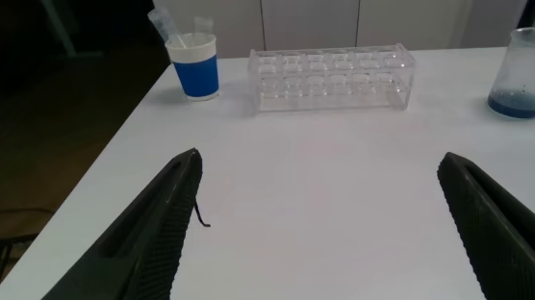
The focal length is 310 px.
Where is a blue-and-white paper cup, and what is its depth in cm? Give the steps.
Pixel: (194, 59)
Edges: (189, 34), (195, 100)
Apparent size = √((195 - 189)² + (100 - 34)²) = 66 px
Actual size ≈ 10.6 cm
Depth = focal length × actual size / apparent size = 310 × 10.6 / 66 = 49.8 cm
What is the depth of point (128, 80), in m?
2.465
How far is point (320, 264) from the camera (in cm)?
27.9
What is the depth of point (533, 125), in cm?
42.6
